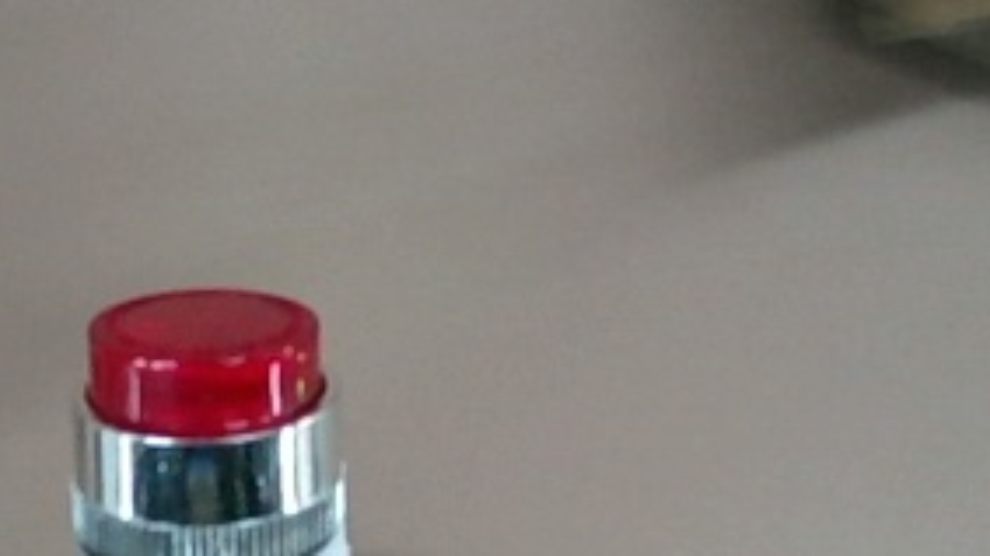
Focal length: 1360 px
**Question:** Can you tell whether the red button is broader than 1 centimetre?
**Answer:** Yes

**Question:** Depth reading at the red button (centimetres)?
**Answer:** 14 centimetres

